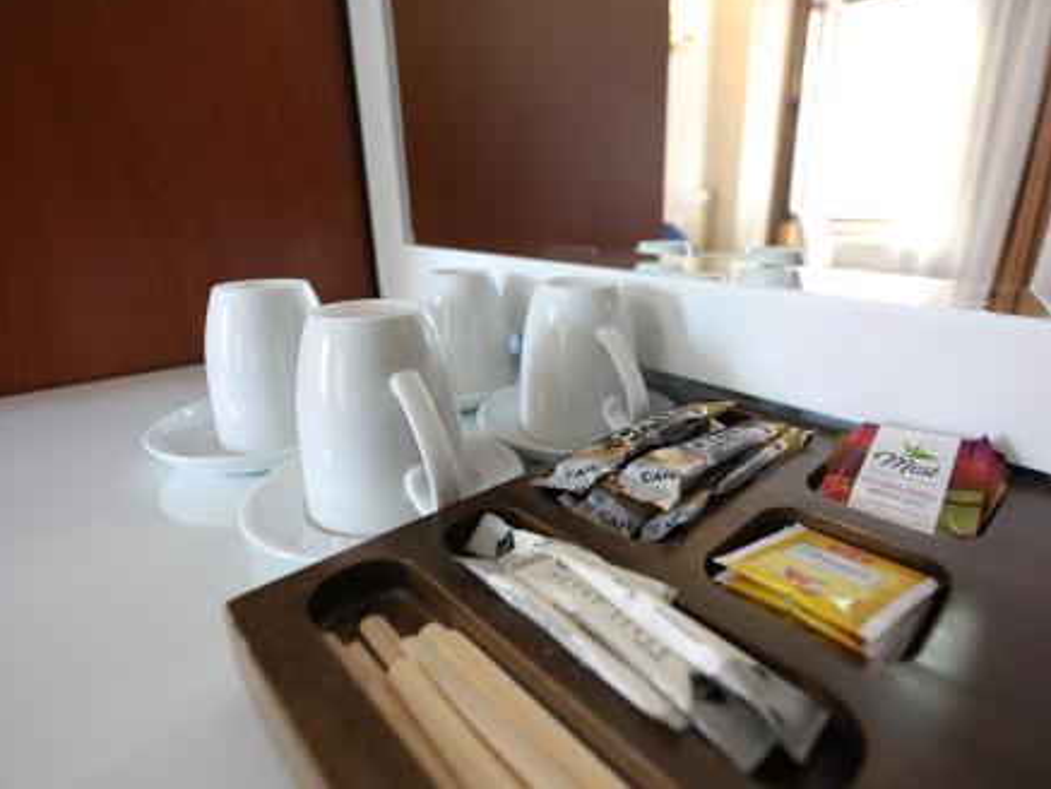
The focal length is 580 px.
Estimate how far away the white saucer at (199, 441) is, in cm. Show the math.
Opposite edges: (143, 438), (294, 452)
Real size ≈ 13.6 cm
Size in pixels = √((294 - 143)² + (452 - 438)²) = 152 px
Depth = focal length × real size / size in pixels = 580 × 13.6 / 152 = 51.9 cm
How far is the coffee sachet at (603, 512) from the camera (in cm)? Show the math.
Opposite edges: (561, 494), (639, 534)
Real size ≈ 5.3 cm
Size in pixels = √((639 - 561)² + (534 - 494)²) = 88 px
Depth = focal length × real size / size in pixels = 580 × 5.3 / 88 = 34.9 cm
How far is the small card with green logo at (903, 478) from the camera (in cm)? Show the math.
Opposite edges: (917, 429), (890, 522)
Real size ≈ 6.2 cm
Size in pixels = √((917 - 890)² + (522 - 429)²) = 97 px
Depth = focal length × real size / size in pixels = 580 × 6.2 / 97 = 37.1 cm
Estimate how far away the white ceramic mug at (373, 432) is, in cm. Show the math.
Opposite edges: (376, 299), (376, 535)
Real size ≈ 15.0 cm
Size in pixels = 535 - 299 = 236 px
Depth = focal length × real size / size in pixels = 580 × 15.0 / 236 = 36.9 cm
